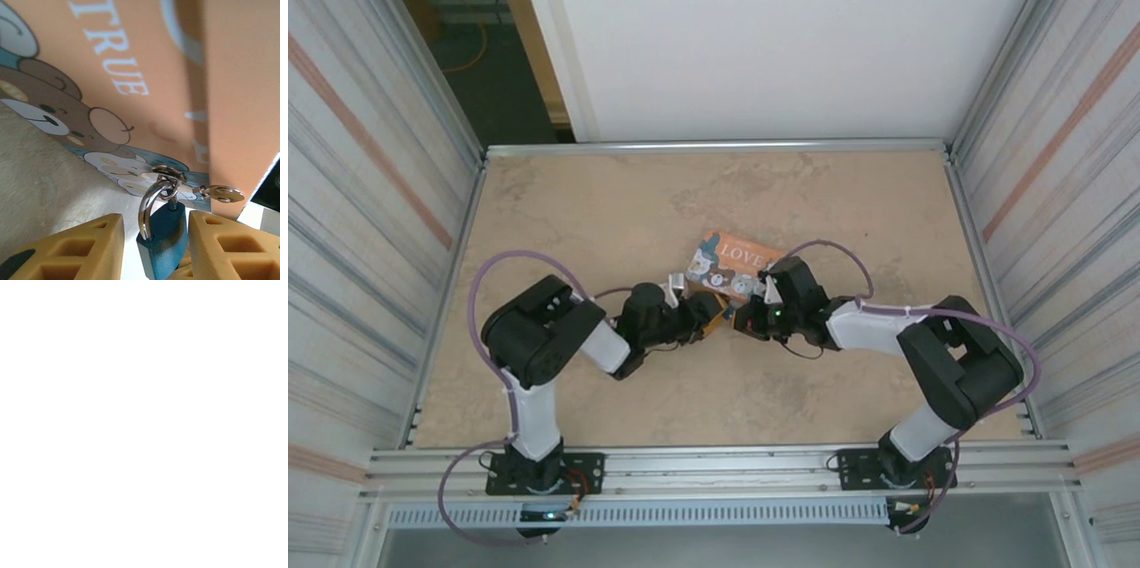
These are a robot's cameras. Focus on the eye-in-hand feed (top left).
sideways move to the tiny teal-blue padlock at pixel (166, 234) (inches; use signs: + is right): 0.2
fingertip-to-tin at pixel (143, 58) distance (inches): 2.9
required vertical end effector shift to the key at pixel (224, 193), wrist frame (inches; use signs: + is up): 0.9
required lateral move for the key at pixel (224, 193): right
